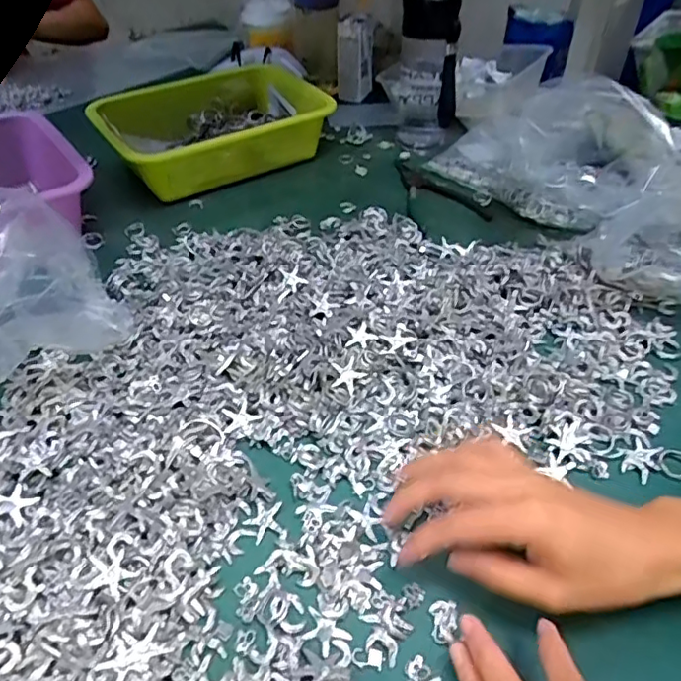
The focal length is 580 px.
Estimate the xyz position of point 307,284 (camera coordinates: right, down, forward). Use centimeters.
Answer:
(-3.1, -5.1, 53.6)

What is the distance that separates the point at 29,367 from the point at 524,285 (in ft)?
1.417

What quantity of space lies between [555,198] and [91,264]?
0.456 metres

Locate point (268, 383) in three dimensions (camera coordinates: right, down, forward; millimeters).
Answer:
(-55, 33, 448)

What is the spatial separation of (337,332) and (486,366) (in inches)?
4.94

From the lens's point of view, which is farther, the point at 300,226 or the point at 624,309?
the point at 300,226

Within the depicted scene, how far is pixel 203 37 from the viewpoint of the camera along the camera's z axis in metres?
0.948

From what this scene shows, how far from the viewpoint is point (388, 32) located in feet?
3.228

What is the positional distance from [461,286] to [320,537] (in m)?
0.254

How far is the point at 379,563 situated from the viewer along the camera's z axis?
356 millimetres

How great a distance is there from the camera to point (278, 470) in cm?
40.9

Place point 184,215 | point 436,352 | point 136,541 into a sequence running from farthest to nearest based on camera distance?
point 184,215 > point 436,352 > point 136,541

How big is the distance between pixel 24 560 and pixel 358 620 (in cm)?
19.5

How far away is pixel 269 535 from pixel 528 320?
0.296m

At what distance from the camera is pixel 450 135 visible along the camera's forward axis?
78.9 centimetres

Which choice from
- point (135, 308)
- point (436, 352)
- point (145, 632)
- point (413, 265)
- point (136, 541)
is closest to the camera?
point (145, 632)

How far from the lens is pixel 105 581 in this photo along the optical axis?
12.98 inches

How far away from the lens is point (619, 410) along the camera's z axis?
1.444 ft

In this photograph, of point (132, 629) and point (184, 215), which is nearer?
point (132, 629)

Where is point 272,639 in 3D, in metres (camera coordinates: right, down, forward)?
(-0.037, 0.165, 0.321)

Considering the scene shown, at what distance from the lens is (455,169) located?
2.363ft

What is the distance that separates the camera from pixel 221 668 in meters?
0.314

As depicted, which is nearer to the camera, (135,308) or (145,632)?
(145,632)
